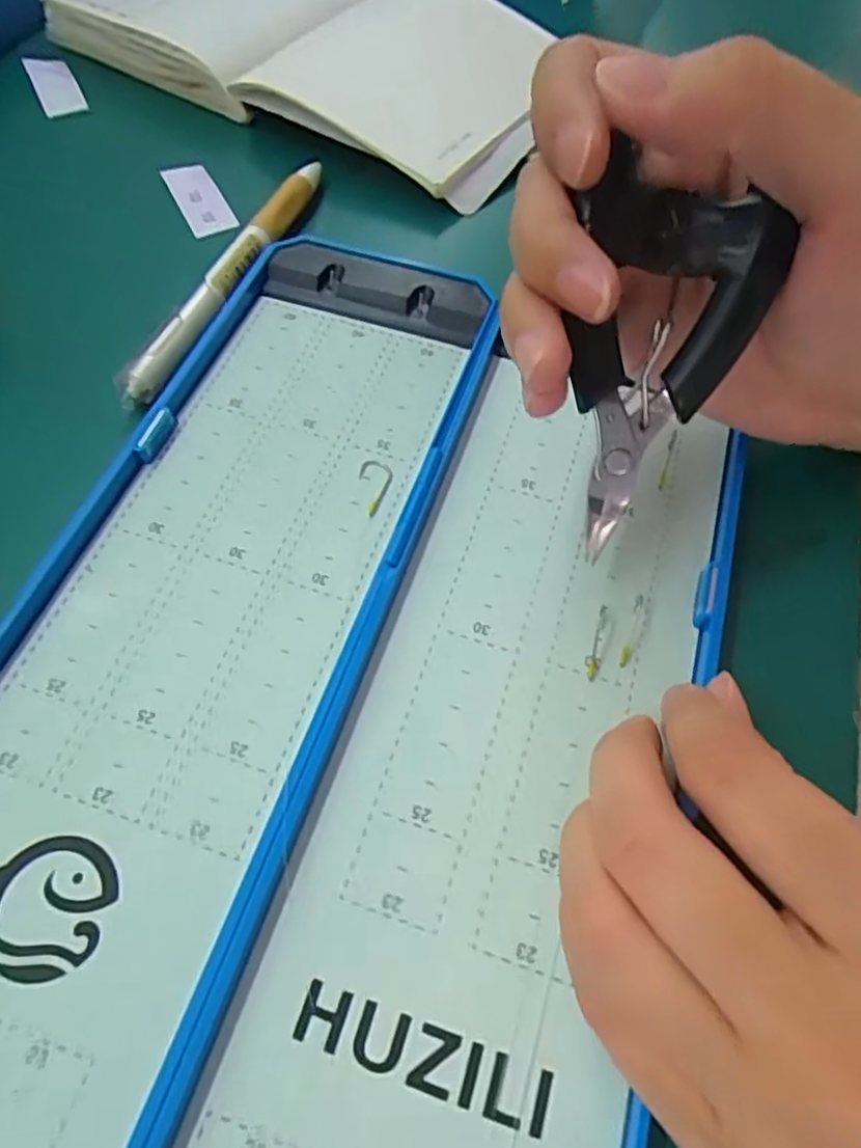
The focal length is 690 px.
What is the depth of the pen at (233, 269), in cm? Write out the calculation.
Edge pixels: (319, 163), (125, 403)
Physical size across the line of sight ~ 11.3 cm
Size in the image = sqrt((319 - 125)**2 + (403 - 163)**2) = 309 px
Distance from the camera = focal length * physical size / size in the image = 690 * 11.3 / 309 = 25.2 cm
